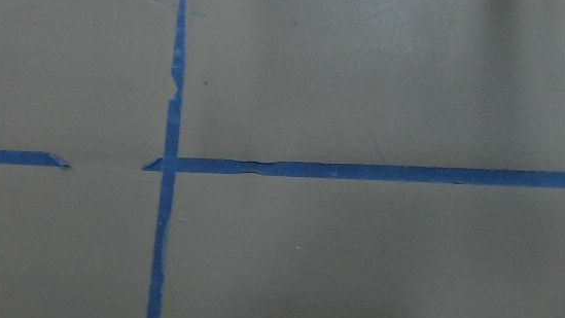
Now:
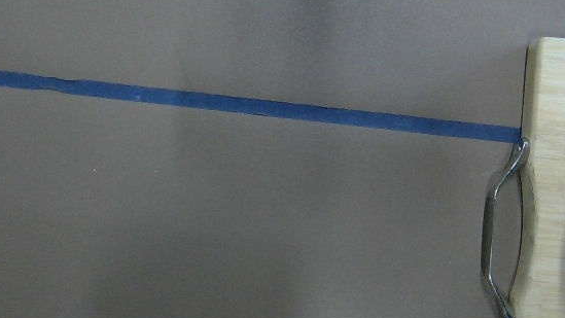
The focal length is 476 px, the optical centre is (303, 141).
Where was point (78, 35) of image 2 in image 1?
[273, 120]
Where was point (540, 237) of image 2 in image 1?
out of view
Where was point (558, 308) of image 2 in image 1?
out of view
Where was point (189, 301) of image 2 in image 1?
out of view
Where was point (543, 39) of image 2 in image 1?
out of view
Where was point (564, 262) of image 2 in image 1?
out of view
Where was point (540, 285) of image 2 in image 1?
out of view
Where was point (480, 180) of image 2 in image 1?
out of view
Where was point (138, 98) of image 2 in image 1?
[334, 175]
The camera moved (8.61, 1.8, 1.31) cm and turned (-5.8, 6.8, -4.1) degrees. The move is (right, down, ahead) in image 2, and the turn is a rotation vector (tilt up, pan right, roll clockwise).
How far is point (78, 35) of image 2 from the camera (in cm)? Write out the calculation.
Match in image 1: (273, 120)
Lens distortion: small
Without the rotation = (273, 120) rotated by (5.8, -6.8, 4.1) degrees = (218, 66)
Disparity in x = 218 - 78 = 140 px
Pixels from centre = 218 - 303 = -85 px
Depth = (focal length * move right - pixels from centre * move ahead) / disparity = (476 * 8.61 - (-85) * 1.31) / 140 = (4098.36 - (-111.35)) / 140 = 4209.71 / 140 = 30.1 cm
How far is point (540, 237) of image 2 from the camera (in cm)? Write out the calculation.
Match in image 1: out of view, so can't triangulate
Depth: about 28.1 cm
